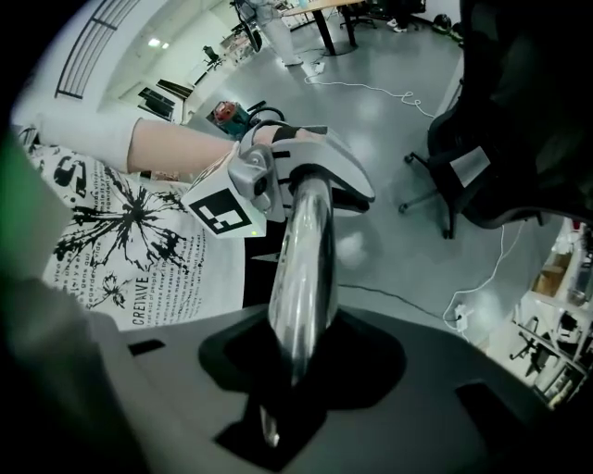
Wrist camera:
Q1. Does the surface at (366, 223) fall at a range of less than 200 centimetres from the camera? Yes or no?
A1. Yes.

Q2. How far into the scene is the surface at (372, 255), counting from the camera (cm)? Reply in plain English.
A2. Roughly 95.3 centimetres.

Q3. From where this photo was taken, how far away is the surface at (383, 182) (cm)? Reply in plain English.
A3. It's about 93.8 centimetres away.

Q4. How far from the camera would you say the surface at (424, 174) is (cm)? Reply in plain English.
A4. Around 80.5 centimetres.

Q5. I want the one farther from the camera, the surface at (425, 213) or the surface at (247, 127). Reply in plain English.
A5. The surface at (247, 127) is the farther one.

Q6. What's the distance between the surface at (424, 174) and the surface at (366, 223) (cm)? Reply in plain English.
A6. Close to 60.3 centimetres.

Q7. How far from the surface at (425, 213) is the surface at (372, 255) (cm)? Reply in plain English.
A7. They're about 50.9 centimetres apart.

